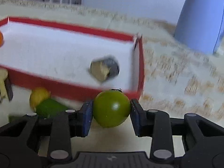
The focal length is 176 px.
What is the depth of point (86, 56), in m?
0.33
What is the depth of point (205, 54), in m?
0.45
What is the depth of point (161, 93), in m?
0.27
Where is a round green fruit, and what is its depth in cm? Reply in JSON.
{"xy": [111, 108], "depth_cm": 12.6}
